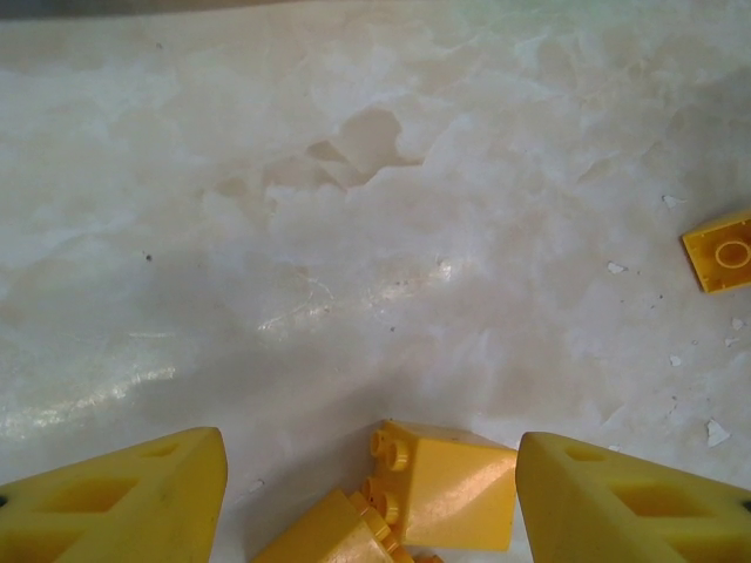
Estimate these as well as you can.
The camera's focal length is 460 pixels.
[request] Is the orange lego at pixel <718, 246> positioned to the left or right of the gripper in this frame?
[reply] Right.
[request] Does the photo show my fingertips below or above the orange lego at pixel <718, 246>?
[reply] Below.
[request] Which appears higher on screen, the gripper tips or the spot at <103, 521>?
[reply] The gripper tips.
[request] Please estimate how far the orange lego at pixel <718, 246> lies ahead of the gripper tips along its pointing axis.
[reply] Around 13.8 centimetres.
